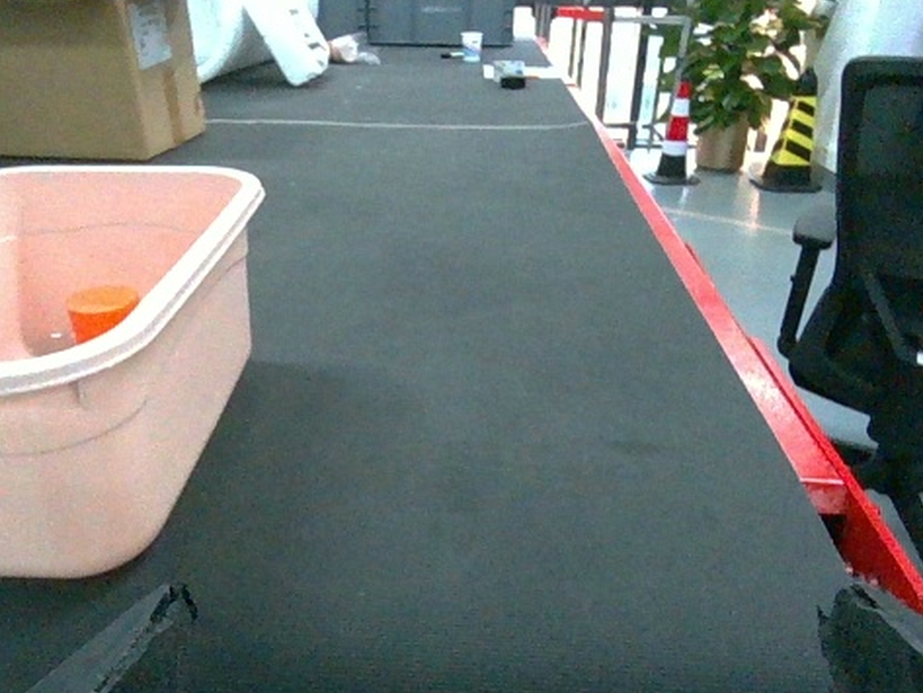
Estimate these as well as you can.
Prompt: how far the box from gripper fingers
(A) 52.4 centimeters
(B) 87.9 centimeters
(C) 31.3 centimeters
(D) 147.4 centimeters
Response: C

